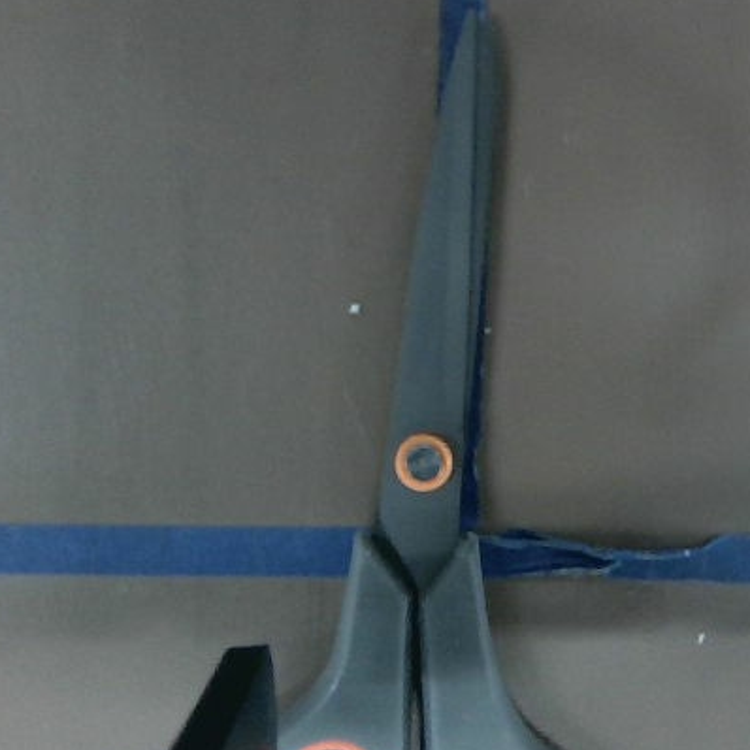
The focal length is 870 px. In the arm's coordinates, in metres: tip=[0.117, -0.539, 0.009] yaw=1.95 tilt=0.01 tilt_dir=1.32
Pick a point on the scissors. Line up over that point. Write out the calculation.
Scissors: pixel (413, 652)
Spot straight below the gripper: (526, 625)
Error right in the image ≈ -0.023 m
Error up in the image ≈ -0.004 m
Image right, in the arm's axes = (cos(yaw), sin(yaw)) = (cos(1.95), sin(1.95)) = (-0.370, 0.929)
Image up, in the arm's axes = (-sin(yaw), cos(yaw)) = (-0.929, -0.370)
Move = error right × image right + error up × image up = -0.023 × (-0.370, 0.929) + (-0.004) × (-0.929, -0.370) = (0.012, -0.020) m
Target = tip + move = (0.117, -0.539) + (0.012, -0.020) = (0.129, -0.559) m
Length of the move = √(0.012² + (-0.020)²) = 0.023 m
Lined up to begin with (within 0.02 m)? 0.023 ≥ 0.02, so no
